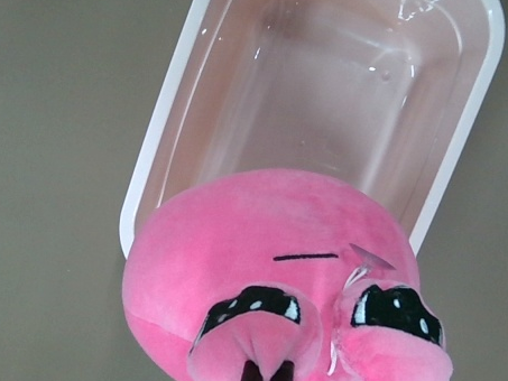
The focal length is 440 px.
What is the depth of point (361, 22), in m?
0.46
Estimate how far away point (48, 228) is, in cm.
49.0
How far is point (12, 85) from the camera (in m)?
0.47
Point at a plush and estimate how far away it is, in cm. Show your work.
Location: (268, 267)
Edges: (123, 291), (418, 291)
Size in the image = 418 − 123 = 295 px
Actual size ≈ 14.9 cm
Depth = focal length × actual size / size in the image = 440 × 14.9 / 295 = 22.2 cm
